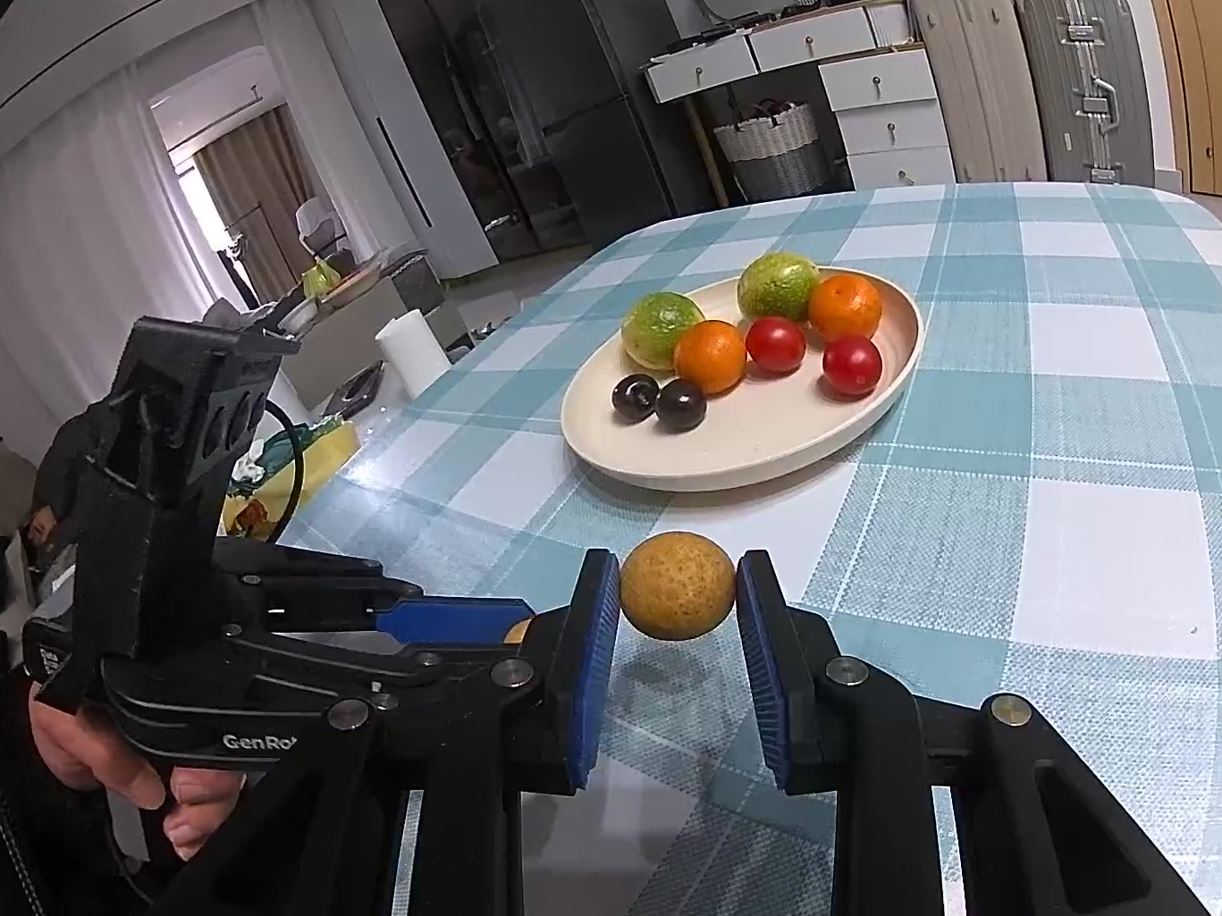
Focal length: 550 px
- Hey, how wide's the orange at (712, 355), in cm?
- 3.8 cm
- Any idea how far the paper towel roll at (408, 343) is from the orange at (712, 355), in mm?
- 531 mm
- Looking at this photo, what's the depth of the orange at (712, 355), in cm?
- 28.1 cm
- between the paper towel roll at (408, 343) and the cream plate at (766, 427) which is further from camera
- the paper towel roll
